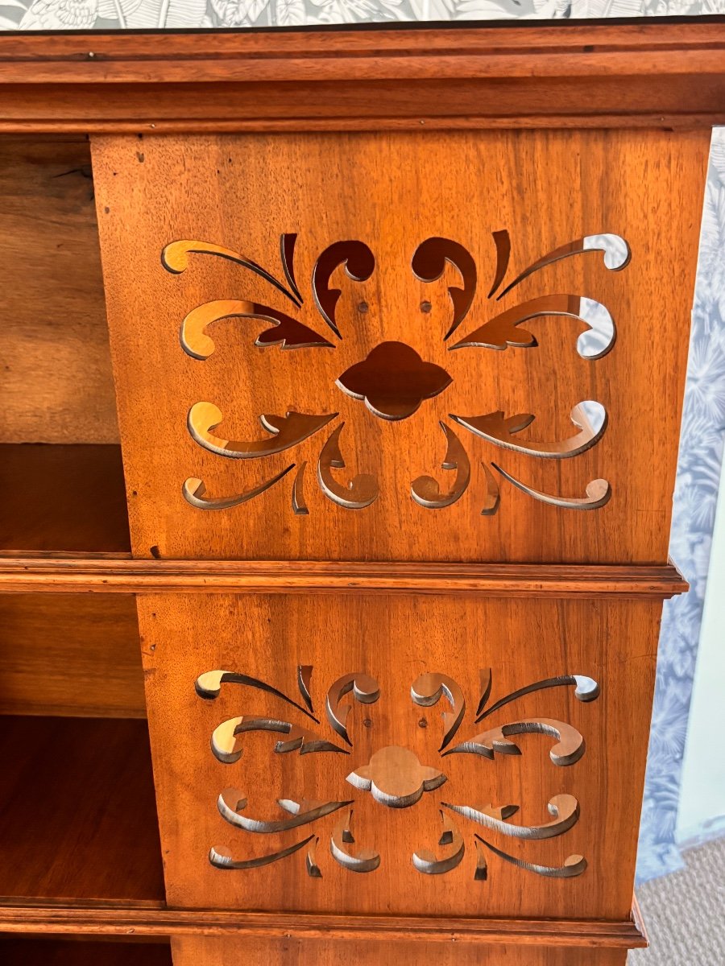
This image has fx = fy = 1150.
Q1. Looking at the picture, what's the actual width of the carved fretwork panel at 398,344?
A1. about 273 mm

Q2. Find the depth of the floral cutout motif at 397,370.
A2. about 561 mm

Q3. In the real world which is larger: the leaf-shaped carving at 525,313 or the floral cutout motif at 397,370?
A3. the floral cutout motif

Q4. how big is the central carved medallion at 393,381 lengthwise
A4. about 55 mm

